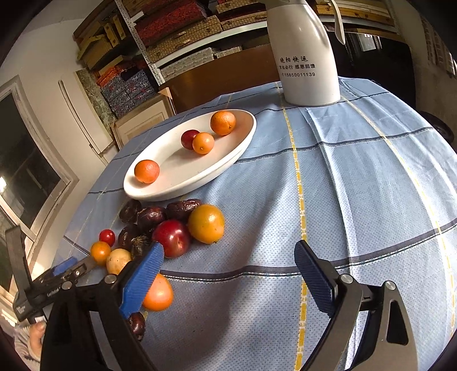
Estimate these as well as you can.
Operator: which one is more distant the fruit at (206, 224) or the white jug at (303, 57)
Robot: the white jug
Operator: How much distance lies between the fruit at (206, 224) and the white jug at (303, 57), point to point in centimeters?
Robot: 34.0 cm
Operator: Please work out how wide the fruit at (206, 224) is. In centimeters, please.
Robot: 3.5 cm
